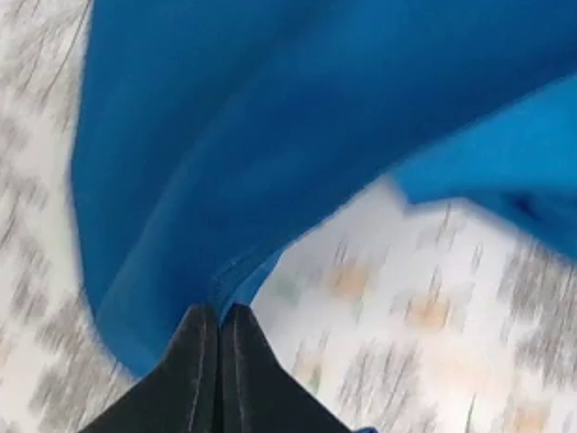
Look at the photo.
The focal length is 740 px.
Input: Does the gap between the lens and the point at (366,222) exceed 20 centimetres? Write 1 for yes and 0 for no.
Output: 1
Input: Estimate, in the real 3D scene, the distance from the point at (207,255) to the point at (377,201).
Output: Roughly 9.5 centimetres
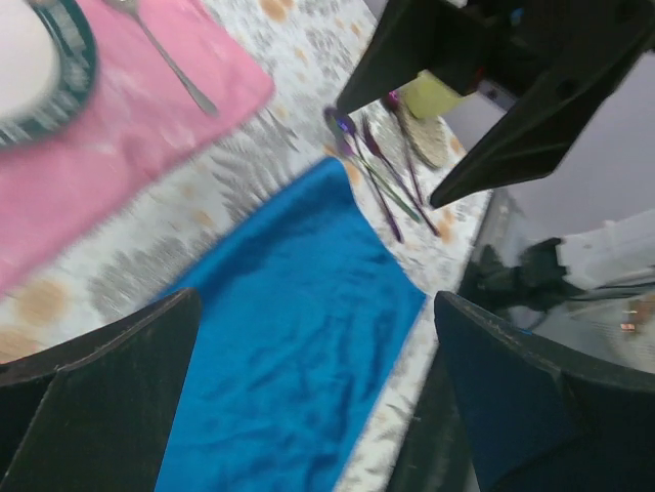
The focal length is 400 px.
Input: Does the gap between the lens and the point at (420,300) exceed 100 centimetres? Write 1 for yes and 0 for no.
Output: 0
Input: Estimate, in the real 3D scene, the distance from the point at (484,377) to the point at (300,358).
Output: Roughly 30.1 centimetres
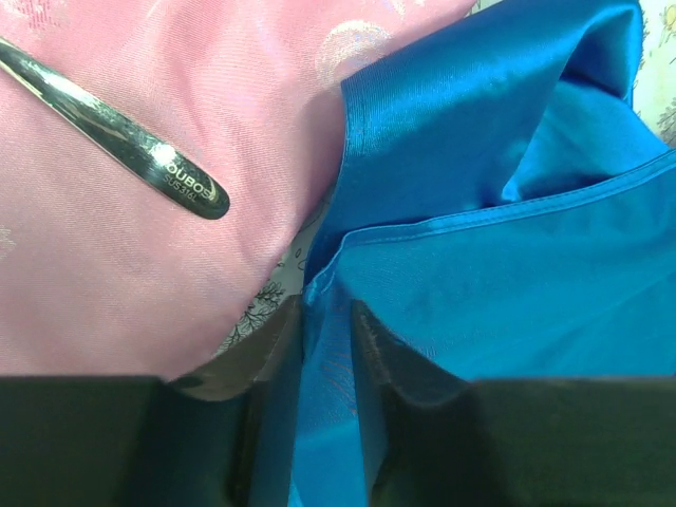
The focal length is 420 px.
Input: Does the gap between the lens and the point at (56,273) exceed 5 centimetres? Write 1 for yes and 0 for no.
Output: 1
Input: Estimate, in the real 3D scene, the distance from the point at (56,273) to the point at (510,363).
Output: Roughly 20.4 centimetres
